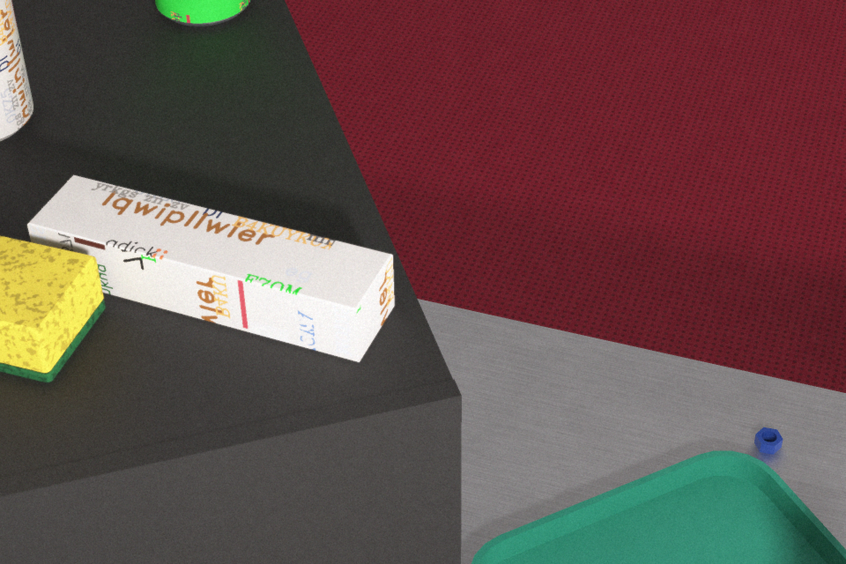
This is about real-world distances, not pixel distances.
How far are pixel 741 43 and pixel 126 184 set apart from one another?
247.2cm

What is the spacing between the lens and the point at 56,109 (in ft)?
3.320

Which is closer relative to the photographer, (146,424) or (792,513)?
(146,424)

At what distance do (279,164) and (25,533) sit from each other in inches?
11.32

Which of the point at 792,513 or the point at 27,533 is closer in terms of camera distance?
the point at 27,533

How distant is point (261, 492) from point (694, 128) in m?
2.320

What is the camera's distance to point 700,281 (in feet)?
8.801

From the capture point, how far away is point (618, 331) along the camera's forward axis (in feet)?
8.500

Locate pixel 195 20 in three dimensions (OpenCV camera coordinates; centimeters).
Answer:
(-15.5, -17.7, 107.8)

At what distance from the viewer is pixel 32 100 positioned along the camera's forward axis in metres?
0.999

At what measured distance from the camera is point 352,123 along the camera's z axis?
119.89 inches

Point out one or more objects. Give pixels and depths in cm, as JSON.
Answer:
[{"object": "nut", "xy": [770, 436], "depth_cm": 130.4}]

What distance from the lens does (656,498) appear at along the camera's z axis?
1256 mm

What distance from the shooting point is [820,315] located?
2613 mm

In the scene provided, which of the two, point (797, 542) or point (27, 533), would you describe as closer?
point (27, 533)

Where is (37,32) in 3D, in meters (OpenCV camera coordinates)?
(-0.263, -0.170, 1.083)

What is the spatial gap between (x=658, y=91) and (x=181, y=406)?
95.24 inches

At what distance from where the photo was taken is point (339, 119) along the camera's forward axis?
3.057m
